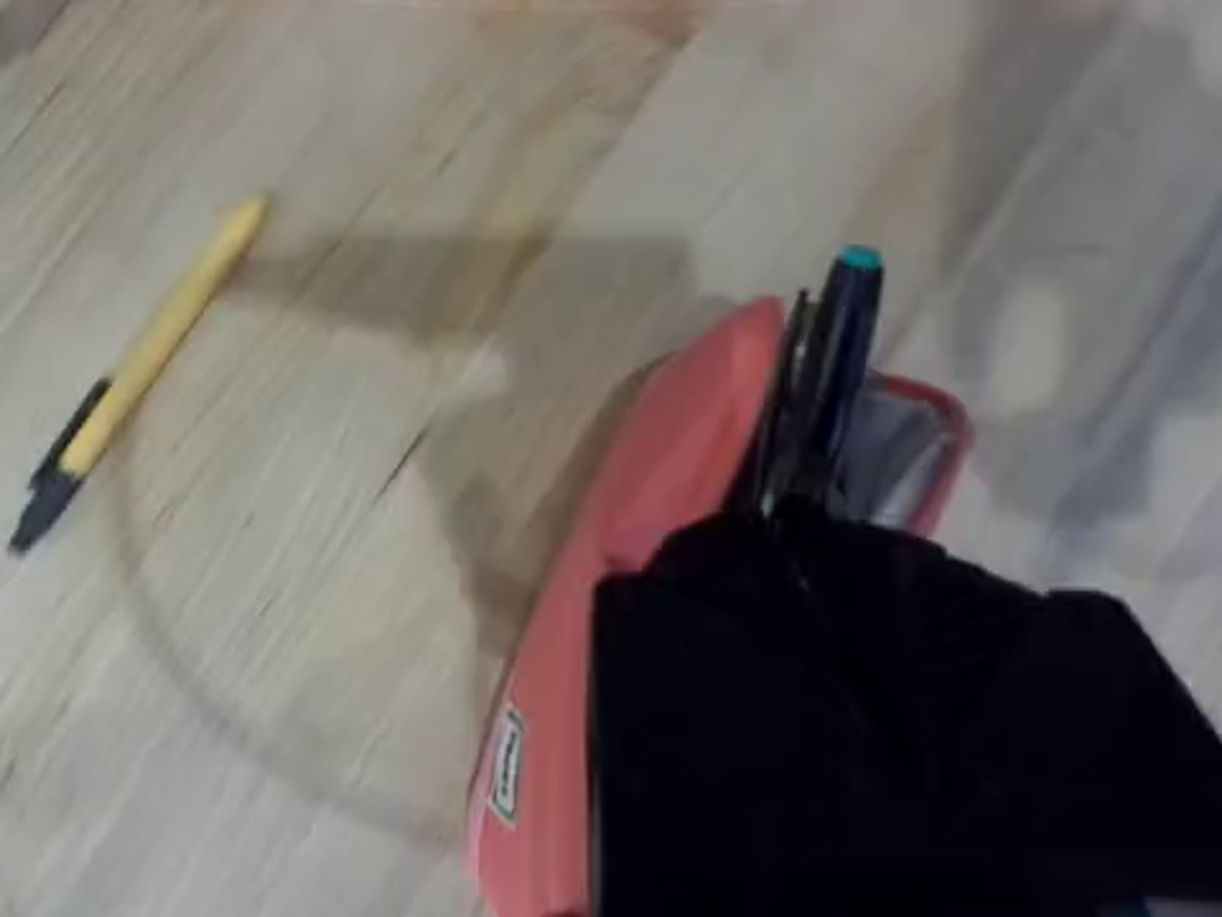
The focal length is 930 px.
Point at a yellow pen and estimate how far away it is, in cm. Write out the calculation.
Location: (136, 380)
Edge pixels: (9, 547), (254, 200)
Size in the image = sqrt((254 - 9)**2 + (547 - 200)**2) = 425 px
Real size ~ 14.7 cm
Depth = focal length * real size / size in the image = 930 * 14.7 / 425 = 32.2 cm
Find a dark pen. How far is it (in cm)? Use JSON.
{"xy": [833, 360], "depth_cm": 18.8}
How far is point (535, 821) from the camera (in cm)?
28.9
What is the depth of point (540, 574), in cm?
35.0
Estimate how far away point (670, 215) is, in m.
0.35
